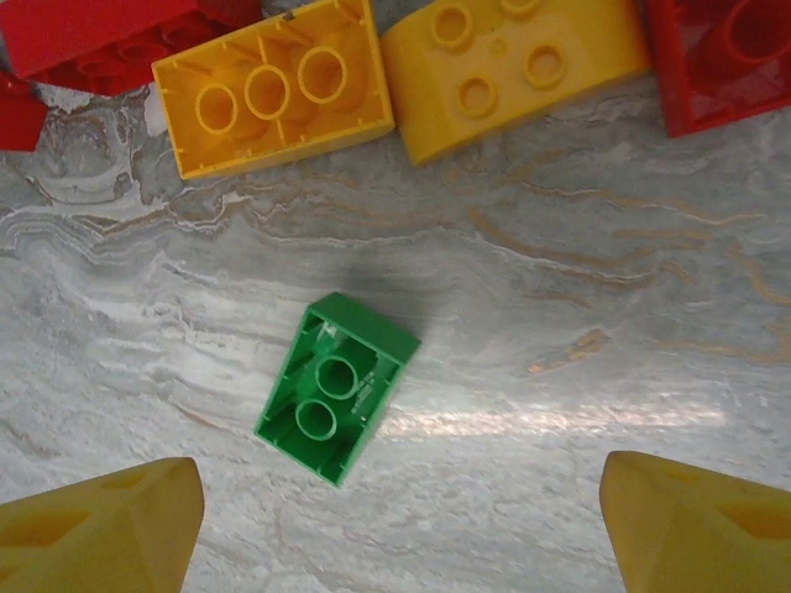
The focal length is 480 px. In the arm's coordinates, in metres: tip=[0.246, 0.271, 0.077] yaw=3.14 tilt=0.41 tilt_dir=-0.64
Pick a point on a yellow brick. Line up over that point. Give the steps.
Yellow brick: at (287, 89)
Going straight down, the gripper lands at: (465, 374)
Offset right in the image ≈ -0.041 m
Offset up in the image ≈ 0.081 m
Image right, in the arm's axes = (cos(yaw), sin(yaw)) = (cos(3.14), sin(3.14)) = (-1.000, 0.002)
Image up, in the arm's axes = (-sin(yaw), cos(yaw)) = (-0.002, -1.000)
Move = offset right * image right + offset up * image up = -0.041 * (-1.000, 0.002) + 0.081 * (-0.002, -1.000) = (0.041, -0.081) m
Goal = tip + move = (0.246, 0.271) + (0.041, -0.081) = (0.287, 0.190) m
Distance to move = sqrt(0.041^2 + (-0.081)^2) = 0.091 m
Lined up already (within 0.02 m)? 0.091 >= 0.02, so no
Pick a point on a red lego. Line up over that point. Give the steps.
Red lego: at (94, 46)
Going straight down, the gripper lands at: (465, 374)
Offset right in the image ≈ -0.091 m
Offset up in the image ≈ 0.094 m
Image right, in the arm's axes = (cos(yaw), sin(yaw)) = (cos(3.14), sin(3.14)) = (-1.000, 0.002)
Image up, in the arm's axes = (-sin(yaw), cos(yaw)) = (-0.002, -1.000)
Move = offset right * image right + offset up * image up = -0.091 * (-1.000, 0.002) + 0.094 * (-0.002, -1.000) = (0.091, -0.094) m
Goal = tip + move = (0.246, 0.271) + (0.091, -0.094) = (0.337, 0.177) m
Distance to move = sqrt(0.091^2 + (-0.094)^2) = 0.131 m
Lined up already (within 0.02 m)? 0.131 >= 0.02, so no
